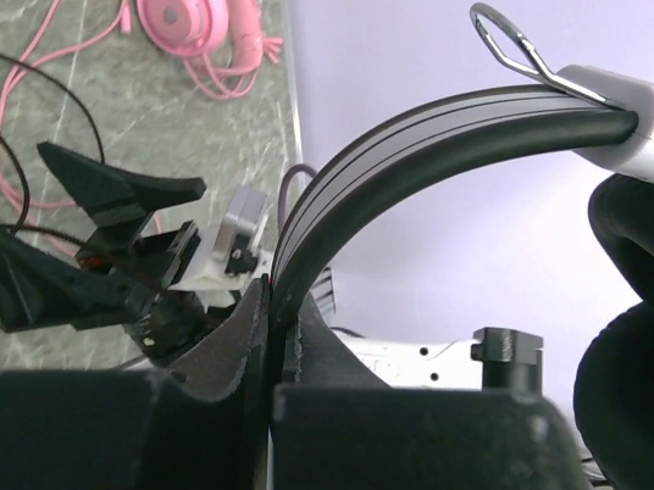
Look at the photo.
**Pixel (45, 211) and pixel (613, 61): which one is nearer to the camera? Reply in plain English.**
Looks like pixel (45, 211).

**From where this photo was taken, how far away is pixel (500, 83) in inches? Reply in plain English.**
It's 29.0 inches away.

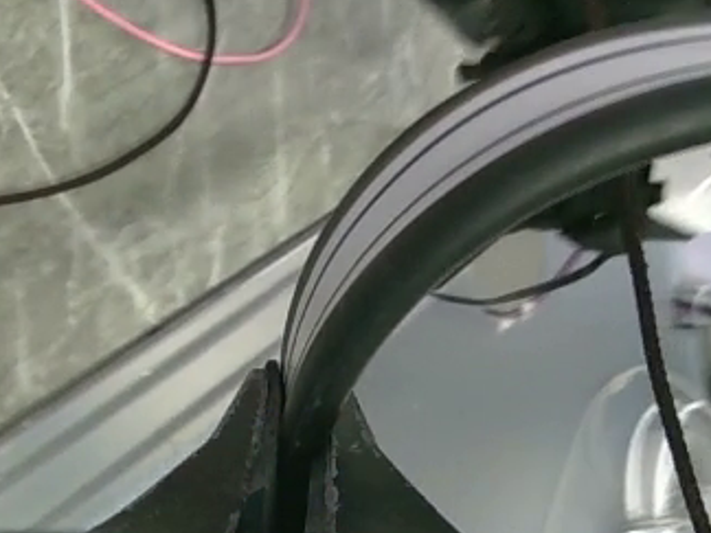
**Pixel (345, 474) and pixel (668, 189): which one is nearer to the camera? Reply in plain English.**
Looks like pixel (345, 474).

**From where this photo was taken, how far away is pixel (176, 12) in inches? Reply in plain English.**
It's 16.7 inches away.

